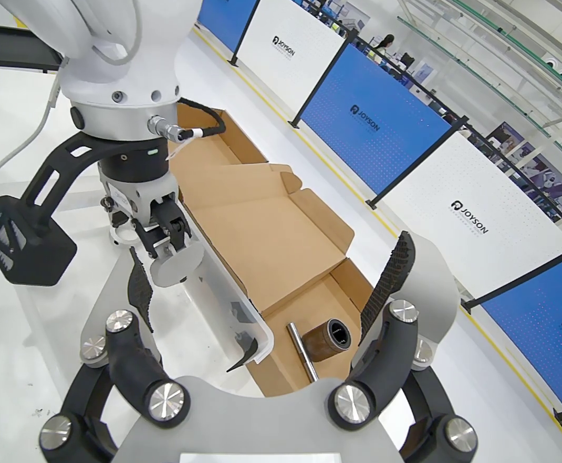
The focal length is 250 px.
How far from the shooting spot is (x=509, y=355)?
2.333 m

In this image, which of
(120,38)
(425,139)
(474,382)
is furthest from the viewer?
(425,139)

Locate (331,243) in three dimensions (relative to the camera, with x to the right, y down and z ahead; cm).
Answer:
(10.3, 2.8, 57.2)

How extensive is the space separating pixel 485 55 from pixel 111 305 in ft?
17.916

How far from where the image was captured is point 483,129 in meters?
3.817

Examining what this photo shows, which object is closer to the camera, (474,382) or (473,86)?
(474,382)

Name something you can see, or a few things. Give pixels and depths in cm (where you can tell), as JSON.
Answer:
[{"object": "clear plastic strip", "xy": [227, 295]}, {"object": "dark cylinder", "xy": [329, 335], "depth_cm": 39.1}, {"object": "thin metal rod", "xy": [302, 350], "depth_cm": 41.7}]

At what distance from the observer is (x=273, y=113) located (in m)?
2.994

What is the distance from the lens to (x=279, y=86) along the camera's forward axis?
10.318 ft

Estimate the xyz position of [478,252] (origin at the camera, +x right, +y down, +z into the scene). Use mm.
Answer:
(1837, 204, 2410)

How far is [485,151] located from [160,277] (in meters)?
3.153

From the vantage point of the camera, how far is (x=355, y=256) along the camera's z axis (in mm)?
1985

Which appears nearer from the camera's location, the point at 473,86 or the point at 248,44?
the point at 248,44

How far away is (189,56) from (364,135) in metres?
2.175

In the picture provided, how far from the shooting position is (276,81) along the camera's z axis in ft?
10.354

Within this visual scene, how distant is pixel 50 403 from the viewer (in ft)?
0.759

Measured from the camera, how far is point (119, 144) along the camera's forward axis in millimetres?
172

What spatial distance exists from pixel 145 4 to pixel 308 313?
1.546 ft
